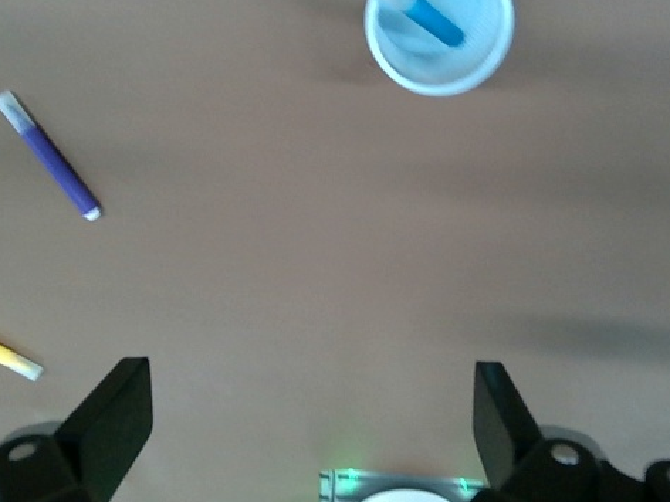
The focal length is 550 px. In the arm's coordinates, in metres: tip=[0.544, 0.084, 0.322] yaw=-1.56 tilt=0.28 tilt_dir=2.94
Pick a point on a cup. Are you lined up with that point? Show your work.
Cup: pixel (464, 67)
Going straight down, the gripper lands at: (359, 101)
Error right in the image ≈ 0.077 m
Error up in the image ≈ 0.041 m
Image right, in the arm's axes = (cos(yaw), sin(yaw)) = (cos(-1.56), sin(-1.56)) = (0.011, -1.000)
Image up, in the arm's axes = (-sin(yaw), cos(yaw)) = (1.000, 0.011)
Move = error right · image right + error up · image up = 0.077 · (0.011, -1.000) + 0.041 · (1.000, 0.011) = (0.042, -0.077) m
Target = tip + move = (0.544, 0.084) + (0.042, -0.077) = (0.586, 0.007) m
Length of the move = √(0.042² + (-0.077)²) = 0.088 m
Lined up (within 0.02 m)? 0.088 ≥ 0.02, so no
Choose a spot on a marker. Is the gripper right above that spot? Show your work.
Marker: pixel (429, 16)
Going straight down, the gripper lands at: (359, 101)
Error right in the image ≈ 0.051 m
Error up in the image ≈ 0.076 m
Image right, in the arm's axes = (cos(yaw), sin(yaw)) = (cos(-1.56), sin(-1.56)) = (0.011, -1.000)
Image up, in the arm's axes = (-sin(yaw), cos(yaw)) = (1.000, 0.011)
Move = error right · image right + error up · image up = 0.051 · (0.011, -1.000) + 0.076 · (1.000, 0.011) = (0.077, -0.050) m
Target = tip + move = (0.544, 0.084) + (0.077, -0.050) = (0.621, 0.034) m
Length of the move = √(0.077² + (-0.050)²) = 0.092 m
Lined up (within 0.02 m)? 0.092 ≥ 0.02, so no
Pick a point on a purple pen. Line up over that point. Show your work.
Purple pen: pixel (54, 163)
Going straight down, the gripper lands at: (359, 101)
Error right in the image ≈ -0.273 m
Error up in the image ≈ -0.055 m
Image right, in the arm's axes = (cos(yaw), sin(yaw)) = (cos(-1.56), sin(-1.56)) = (0.011, -1.000)
Image up, in the arm's axes = (-sin(yaw), cos(yaw)) = (1.000, 0.011)
Move = error right · image right + error up · image up = -0.273 · (0.011, -1.000) + (-0.055) · (1.000, 0.011) = (-0.058, 0.272) m
Target = tip + move = (0.544, 0.084) + (-0.058, 0.272) = (0.486, 0.356) m
Length of the move = √((-0.058)² + 0.272²) = 0.278 m
Lined up already (within 0.02 m)? 0.278 ≥ 0.02, so no
